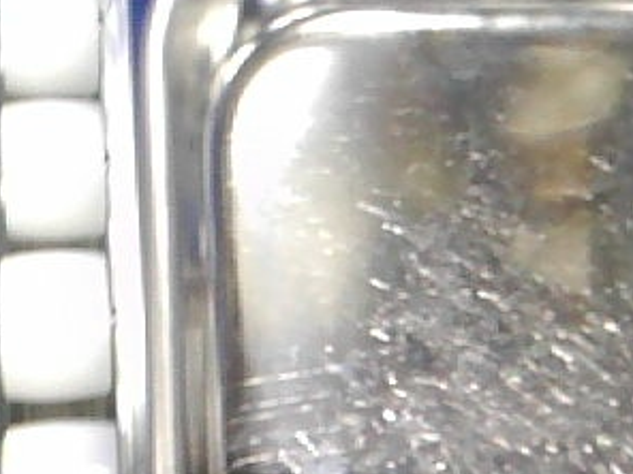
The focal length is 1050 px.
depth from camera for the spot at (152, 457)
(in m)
0.123 m
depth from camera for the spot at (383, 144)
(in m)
0.174 m
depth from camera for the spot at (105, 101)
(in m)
0.186 m
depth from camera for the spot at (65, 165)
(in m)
0.182 m
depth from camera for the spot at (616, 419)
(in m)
0.176 m
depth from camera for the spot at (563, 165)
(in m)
0.182 m
